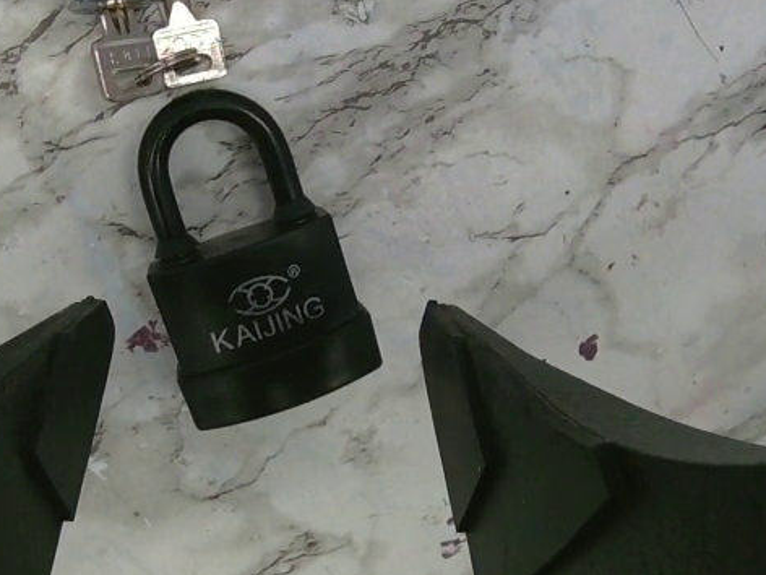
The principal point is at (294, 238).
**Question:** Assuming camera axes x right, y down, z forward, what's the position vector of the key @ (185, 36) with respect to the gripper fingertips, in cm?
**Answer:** (-2.3, -7.3, 2.2)

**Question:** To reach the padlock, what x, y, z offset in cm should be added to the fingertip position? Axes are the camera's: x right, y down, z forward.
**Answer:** (0.0, 0.5, 2.2)

